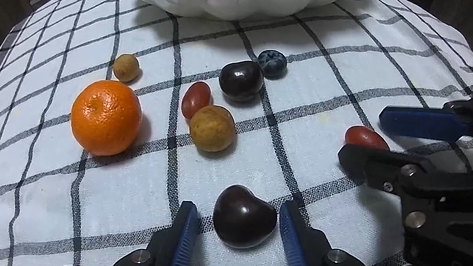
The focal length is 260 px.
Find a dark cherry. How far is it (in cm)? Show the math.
Location: (244, 221)
Edges: (215, 201), (267, 238)
Apparent span = √((267 − 215)² + (238 − 201)²) = 64 px
Real span ≈ 2.8 cm
Depth = focal length × real span ÷ apparent span = 260 × 2.8 ÷ 64 = 11.4 cm
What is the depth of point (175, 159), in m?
0.147
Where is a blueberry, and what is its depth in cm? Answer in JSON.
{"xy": [271, 63], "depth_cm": 17.4}
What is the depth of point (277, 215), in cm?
11.5
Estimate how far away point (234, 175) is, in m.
0.140
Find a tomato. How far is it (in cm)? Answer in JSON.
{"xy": [365, 136], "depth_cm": 13.2}
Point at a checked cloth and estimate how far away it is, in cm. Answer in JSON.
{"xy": [43, 217], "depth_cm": 12.7}
